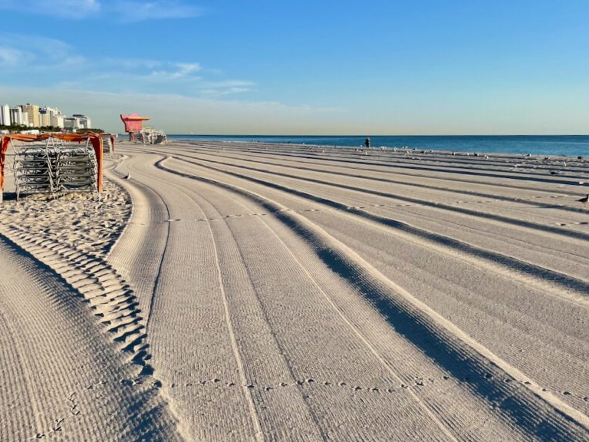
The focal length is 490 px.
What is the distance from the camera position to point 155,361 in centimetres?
347

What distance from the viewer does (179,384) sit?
3147 millimetres

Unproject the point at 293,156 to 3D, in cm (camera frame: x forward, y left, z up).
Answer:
(3065, 7, 398)

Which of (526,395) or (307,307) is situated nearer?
(526,395)

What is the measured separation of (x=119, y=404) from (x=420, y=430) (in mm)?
1740

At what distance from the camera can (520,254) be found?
6.30 m

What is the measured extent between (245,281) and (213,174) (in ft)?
44.3

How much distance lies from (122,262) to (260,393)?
3.55 m

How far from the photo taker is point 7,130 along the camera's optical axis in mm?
65917

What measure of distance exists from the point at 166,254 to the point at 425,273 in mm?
3241

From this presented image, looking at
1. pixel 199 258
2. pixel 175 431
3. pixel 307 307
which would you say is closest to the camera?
pixel 175 431

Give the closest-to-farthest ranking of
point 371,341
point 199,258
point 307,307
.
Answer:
point 371,341 → point 307,307 → point 199,258

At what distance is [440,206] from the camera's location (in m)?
10.5

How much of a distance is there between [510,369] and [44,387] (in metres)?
3.04

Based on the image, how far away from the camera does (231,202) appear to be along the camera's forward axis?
1102 cm

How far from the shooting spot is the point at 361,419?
276 centimetres

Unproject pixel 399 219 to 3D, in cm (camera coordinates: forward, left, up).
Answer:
(879, -187, 2)

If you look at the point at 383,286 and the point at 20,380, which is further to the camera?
the point at 383,286

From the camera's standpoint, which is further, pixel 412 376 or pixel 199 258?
pixel 199 258

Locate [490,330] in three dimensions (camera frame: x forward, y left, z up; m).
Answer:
(3.96, -1.58, -0.88)

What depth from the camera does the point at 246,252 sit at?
6432mm

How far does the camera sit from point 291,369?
10.9ft

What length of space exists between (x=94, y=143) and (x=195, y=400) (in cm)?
1056
